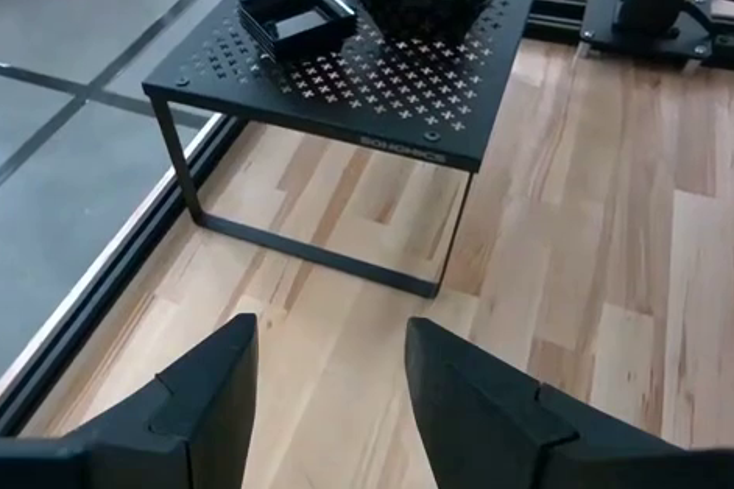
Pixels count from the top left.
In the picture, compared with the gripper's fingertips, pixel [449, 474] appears lower.
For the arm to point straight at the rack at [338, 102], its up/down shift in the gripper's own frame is 3.8 cm up.
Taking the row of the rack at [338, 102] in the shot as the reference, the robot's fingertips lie below it.
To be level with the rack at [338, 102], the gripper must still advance 23.2 cm.
